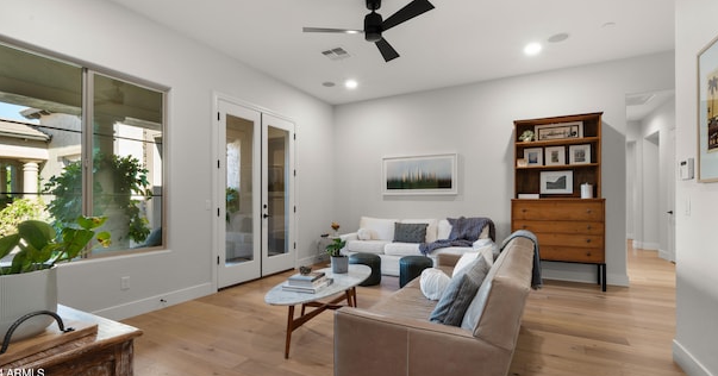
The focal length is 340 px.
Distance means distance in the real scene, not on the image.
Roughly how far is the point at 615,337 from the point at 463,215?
2691 mm

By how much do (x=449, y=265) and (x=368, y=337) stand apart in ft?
6.57

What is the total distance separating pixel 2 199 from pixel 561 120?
585cm

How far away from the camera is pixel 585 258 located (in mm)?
4226

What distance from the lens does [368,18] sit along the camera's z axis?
10.2ft

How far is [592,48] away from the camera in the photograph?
416 centimetres

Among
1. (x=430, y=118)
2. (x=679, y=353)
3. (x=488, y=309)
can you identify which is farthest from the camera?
(x=430, y=118)

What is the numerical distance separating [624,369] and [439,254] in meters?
1.72

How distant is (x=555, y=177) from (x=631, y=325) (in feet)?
7.13

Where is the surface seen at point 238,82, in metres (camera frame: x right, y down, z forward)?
(-1.59, -1.39, 4.57)

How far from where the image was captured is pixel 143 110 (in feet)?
11.9

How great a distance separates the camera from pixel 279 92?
17.3 ft

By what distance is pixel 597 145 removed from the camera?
14.5 feet

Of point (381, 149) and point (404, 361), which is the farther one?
point (381, 149)

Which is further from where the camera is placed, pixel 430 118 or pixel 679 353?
pixel 430 118

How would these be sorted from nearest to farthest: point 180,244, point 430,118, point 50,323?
point 50,323, point 180,244, point 430,118

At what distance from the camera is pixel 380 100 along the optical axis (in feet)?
20.2

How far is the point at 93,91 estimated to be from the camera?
10.5 feet

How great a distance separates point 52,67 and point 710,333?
16.8ft

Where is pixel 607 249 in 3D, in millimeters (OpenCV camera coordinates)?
(3252, 802, 4505)

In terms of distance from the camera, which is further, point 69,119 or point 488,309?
point 69,119

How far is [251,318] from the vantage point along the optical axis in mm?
3292

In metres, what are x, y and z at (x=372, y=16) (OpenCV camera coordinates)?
(0.12, -1.54, 3.10)
